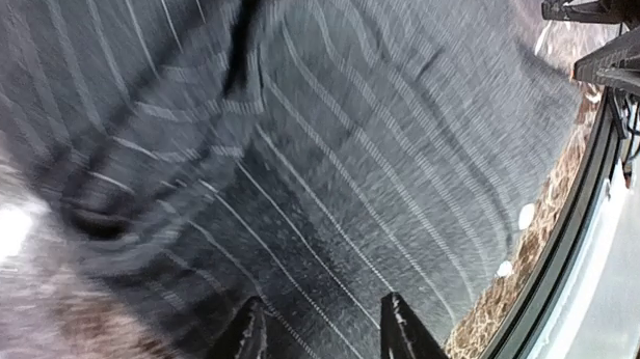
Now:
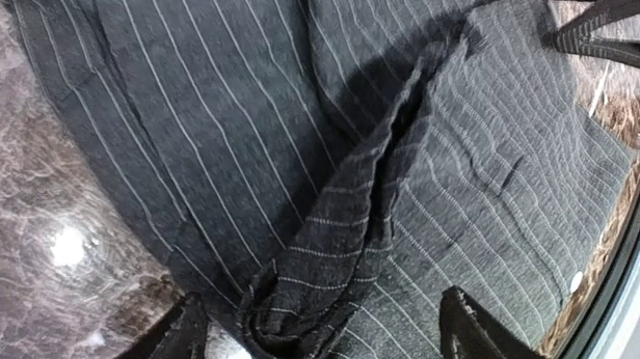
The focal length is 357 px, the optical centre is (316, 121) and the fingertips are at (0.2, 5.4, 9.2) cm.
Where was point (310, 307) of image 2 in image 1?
[145, 181]
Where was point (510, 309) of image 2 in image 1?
[442, 234]
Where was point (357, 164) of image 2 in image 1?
[224, 0]
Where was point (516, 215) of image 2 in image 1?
[441, 111]
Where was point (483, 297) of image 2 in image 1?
[402, 212]
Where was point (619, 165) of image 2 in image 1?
[566, 103]
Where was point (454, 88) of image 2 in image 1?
out of view
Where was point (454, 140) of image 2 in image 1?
[355, 3]
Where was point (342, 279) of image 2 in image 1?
[191, 144]
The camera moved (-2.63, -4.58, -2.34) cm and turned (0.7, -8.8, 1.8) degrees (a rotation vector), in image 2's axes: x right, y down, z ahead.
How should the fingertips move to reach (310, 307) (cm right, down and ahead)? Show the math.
In image 1: (145, 181)
Lens distortion: too large to triangulate
Depth ≈ 11.0 cm
Right of the camera ≈ -0.2 cm
Down from the camera ≈ 6.3 cm
From the fingertips = (right, down, depth) − fingertips = (-0.2, 6.3, 11.0) − (0.2, 5.4, 9.2) = (-0.4, 0.9, 1.8) cm
Between the fingers? maybe
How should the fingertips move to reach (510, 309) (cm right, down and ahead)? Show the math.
In image 1: (442, 234)
Lens distortion: too large to triangulate
Depth ≈ 12.7 cm
Right of the camera ≈ 8.6 cm
Down from the camera ≈ 8.4 cm
From the fingertips = (right, down, depth) − fingertips = (8.6, 8.4, 12.7) − (0.2, 5.4, 9.2) = (8.4, 3.0, 3.5) cm
Between the fingers? no
